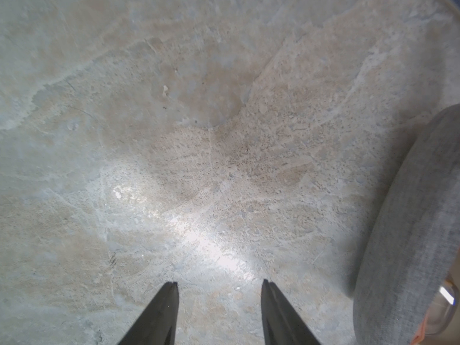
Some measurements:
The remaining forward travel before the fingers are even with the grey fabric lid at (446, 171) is 4.3 cm.
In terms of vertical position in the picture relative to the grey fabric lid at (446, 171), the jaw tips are further down.
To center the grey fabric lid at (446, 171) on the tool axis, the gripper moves 13.4 cm to the right and 3.9 cm up.
